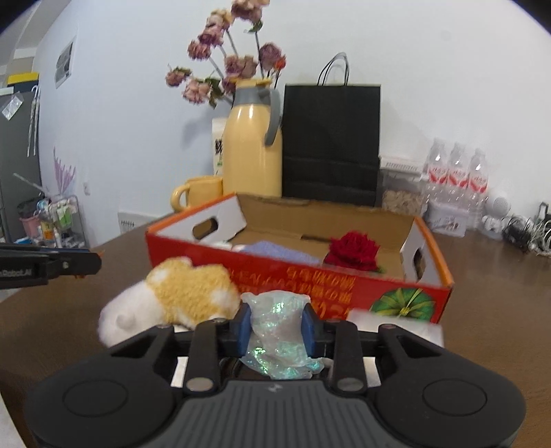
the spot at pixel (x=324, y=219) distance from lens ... 0.425 meters
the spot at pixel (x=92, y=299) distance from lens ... 0.262 meters
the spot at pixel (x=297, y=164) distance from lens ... 0.630 meters
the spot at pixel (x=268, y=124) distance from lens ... 0.500 meters
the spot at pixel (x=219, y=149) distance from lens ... 0.623 meters
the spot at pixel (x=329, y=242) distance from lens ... 0.436 meters
